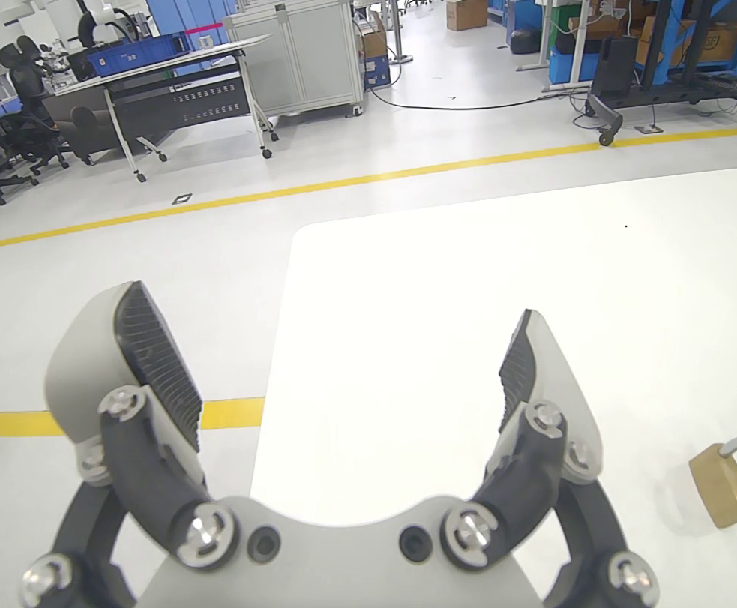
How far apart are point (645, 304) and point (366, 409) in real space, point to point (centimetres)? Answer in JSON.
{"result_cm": 28.8}

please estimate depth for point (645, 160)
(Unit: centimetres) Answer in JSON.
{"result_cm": 182.1}

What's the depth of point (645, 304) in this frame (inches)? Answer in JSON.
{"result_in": 13.8}

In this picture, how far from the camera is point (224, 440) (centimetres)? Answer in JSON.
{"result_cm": 108.8}

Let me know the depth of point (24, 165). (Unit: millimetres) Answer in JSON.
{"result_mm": 3551}

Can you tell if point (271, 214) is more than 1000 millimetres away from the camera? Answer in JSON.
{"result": true}

